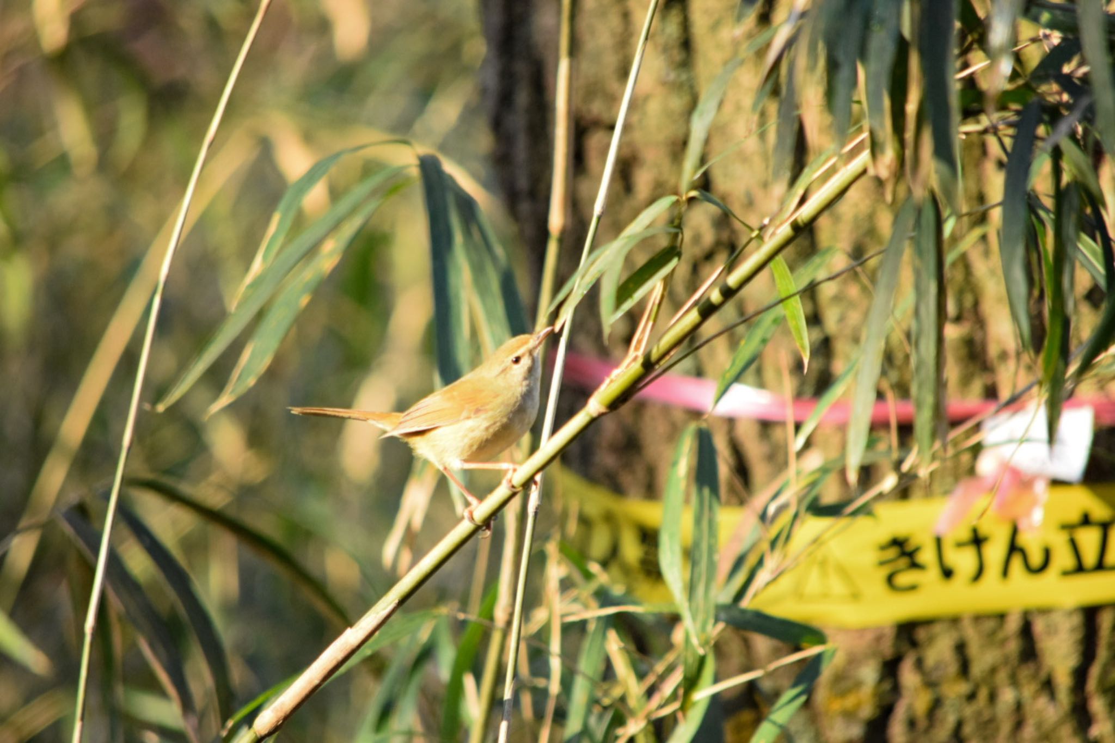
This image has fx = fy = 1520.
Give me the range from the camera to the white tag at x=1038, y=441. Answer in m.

Roughly 0.887 m.

